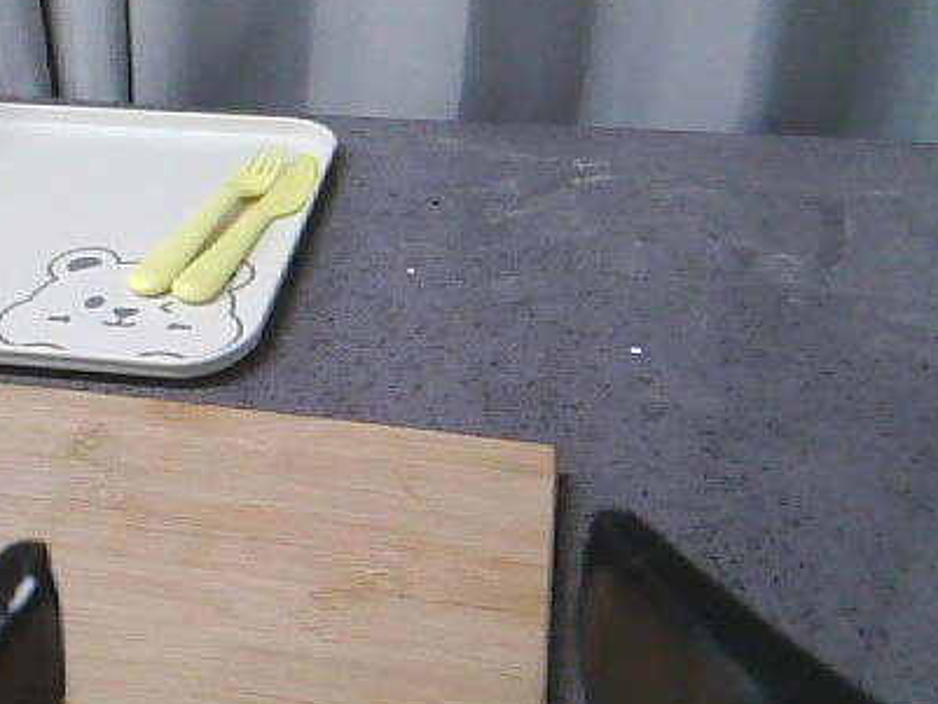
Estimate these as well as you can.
how far is the wooden cutting board at (305, 599) off the gripper centerline, left or right? Report lengths in cm.
Answer:
0.5 cm to the left
What's the distance from my viewpoint to the wooden cutting board at (305, 599)? Report lengths in cm.
Answer:
36.0 cm
